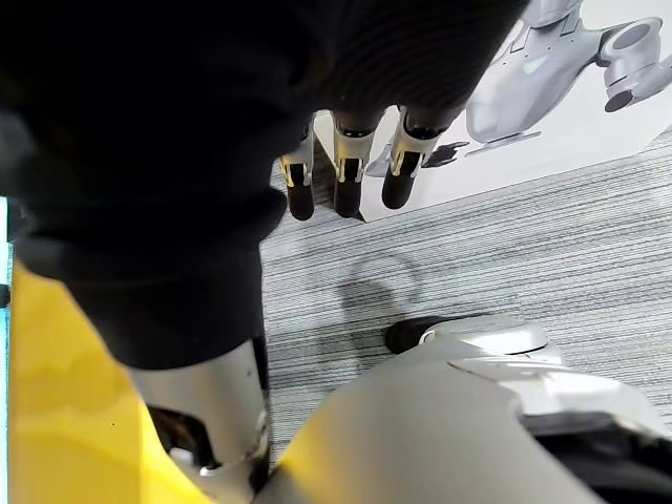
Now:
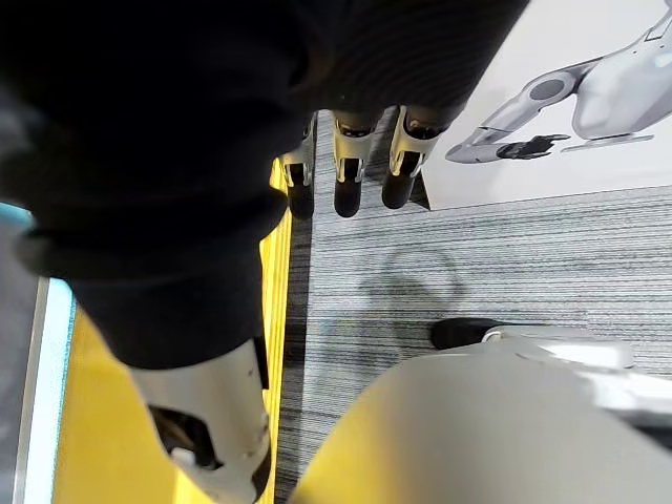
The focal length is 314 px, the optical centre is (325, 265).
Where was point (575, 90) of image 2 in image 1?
hidden
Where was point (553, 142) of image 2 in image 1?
[456, 149]
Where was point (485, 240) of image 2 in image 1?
[419, 243]
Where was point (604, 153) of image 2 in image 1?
[503, 152]
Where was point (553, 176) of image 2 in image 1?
[466, 178]
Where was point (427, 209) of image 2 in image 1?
[363, 221]
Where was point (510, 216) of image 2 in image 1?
[437, 218]
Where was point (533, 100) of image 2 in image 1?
hidden
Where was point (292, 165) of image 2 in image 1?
on the gripper
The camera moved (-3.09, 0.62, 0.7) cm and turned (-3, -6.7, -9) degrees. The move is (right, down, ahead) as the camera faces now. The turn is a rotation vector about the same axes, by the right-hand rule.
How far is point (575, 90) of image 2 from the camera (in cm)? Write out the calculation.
Match in image 1: hidden, so can't triangulate
Estimated depth ≈ 29.3 cm
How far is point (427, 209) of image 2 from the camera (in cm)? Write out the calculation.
Match in image 1: (363, 221)
Lens distortion: small
Without the rotation = (363, 221) rotated by (3, 6.7, 9) degrees = (409, 213)
Shift in x = 409 - 427 = -18 px
Pixels from centre = 409 - 325 = 84 px
Depth = (focal length · move right - pixels from centre · move ahead) / shift = (314 · (-3.09) - 84 · 0.7) / (-18) = (-970.26 - 58.8) / (-18) = -1029.06 / (-18) = 57.2 cm
